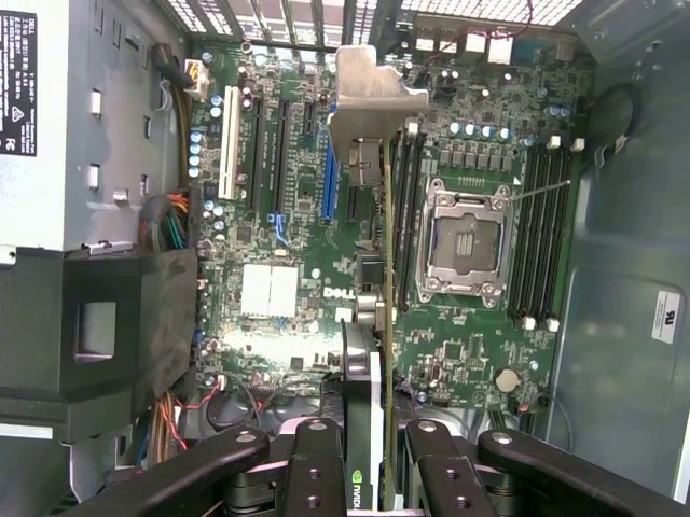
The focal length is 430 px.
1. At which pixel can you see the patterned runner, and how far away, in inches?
not in this picture
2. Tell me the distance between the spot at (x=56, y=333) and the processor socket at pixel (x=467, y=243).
11.3 inches
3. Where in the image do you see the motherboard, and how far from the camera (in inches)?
(x=473, y=357), 14.4 inches
